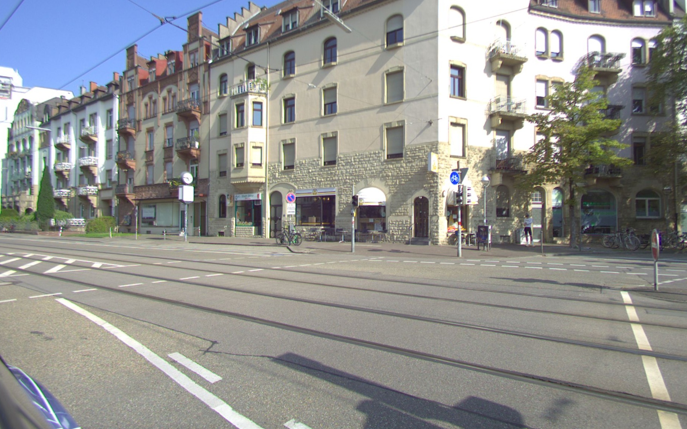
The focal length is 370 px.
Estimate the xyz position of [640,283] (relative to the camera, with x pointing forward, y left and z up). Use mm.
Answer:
(9148, -7180, -1614)

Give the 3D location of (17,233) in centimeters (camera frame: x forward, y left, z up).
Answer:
(4347, 3828, -212)

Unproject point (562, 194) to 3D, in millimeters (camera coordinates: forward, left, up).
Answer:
(25337, -14754, 1320)

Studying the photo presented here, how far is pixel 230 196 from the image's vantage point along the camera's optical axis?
3107 centimetres

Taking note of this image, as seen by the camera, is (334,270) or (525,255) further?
(525,255)

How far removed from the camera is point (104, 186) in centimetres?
4430

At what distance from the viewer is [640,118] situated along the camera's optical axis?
85.8ft

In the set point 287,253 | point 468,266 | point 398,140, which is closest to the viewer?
point 468,266

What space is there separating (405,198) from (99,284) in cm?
1705

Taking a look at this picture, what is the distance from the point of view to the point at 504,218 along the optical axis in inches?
925

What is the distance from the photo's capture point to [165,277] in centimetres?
990

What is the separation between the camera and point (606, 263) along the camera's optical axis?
13757mm

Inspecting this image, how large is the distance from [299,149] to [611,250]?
787 inches

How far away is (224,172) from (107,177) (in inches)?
845

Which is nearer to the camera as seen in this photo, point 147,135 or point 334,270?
point 334,270

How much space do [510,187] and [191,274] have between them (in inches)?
802

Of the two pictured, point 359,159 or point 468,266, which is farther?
point 359,159

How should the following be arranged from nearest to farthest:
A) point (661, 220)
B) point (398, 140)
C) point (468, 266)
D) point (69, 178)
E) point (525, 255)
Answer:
point (468, 266) → point (525, 255) → point (398, 140) → point (661, 220) → point (69, 178)

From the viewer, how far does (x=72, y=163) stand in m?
48.9

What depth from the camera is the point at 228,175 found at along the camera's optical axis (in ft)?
104

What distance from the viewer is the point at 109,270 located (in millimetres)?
11300

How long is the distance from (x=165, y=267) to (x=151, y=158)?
3102 centimetres

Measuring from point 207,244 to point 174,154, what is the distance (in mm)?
13989
